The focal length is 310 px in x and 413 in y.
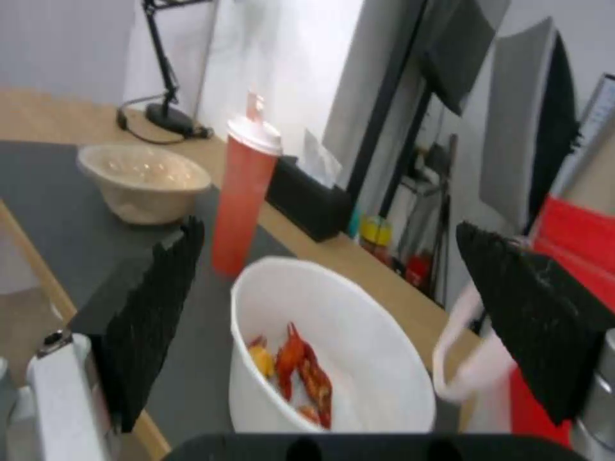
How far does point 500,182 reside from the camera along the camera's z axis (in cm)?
161.1

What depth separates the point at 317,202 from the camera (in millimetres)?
767

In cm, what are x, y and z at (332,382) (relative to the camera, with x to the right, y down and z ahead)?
(3.3, 16.1, 43.5)

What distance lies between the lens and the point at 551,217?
0.17m

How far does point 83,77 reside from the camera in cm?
117.4

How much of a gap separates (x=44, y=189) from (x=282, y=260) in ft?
1.41

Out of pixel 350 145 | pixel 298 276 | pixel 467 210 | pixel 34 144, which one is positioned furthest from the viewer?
pixel 467 210

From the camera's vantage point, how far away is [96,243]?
0.48 metres

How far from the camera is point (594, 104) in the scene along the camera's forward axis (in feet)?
6.01

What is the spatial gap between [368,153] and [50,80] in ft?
3.73

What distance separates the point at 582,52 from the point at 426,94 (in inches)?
62.13

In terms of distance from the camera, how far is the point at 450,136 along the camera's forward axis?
257.1 centimetres

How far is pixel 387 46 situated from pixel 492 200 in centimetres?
109.4

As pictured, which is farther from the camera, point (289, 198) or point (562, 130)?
point (562, 130)

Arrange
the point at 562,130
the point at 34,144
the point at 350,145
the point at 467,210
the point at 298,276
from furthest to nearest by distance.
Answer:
the point at 467,210, the point at 562,130, the point at 350,145, the point at 34,144, the point at 298,276

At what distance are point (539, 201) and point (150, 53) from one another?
1810mm

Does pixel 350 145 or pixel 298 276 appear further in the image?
pixel 350 145

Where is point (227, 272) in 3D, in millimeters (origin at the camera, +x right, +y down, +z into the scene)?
(-137, 55, 529)

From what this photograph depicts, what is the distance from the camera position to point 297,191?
79.1 cm

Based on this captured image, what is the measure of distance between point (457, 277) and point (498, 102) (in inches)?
54.97

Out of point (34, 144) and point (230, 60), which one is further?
point (230, 60)

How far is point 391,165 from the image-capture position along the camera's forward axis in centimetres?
144.0

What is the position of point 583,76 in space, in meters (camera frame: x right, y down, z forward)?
(1.847, -0.767, 2.072)
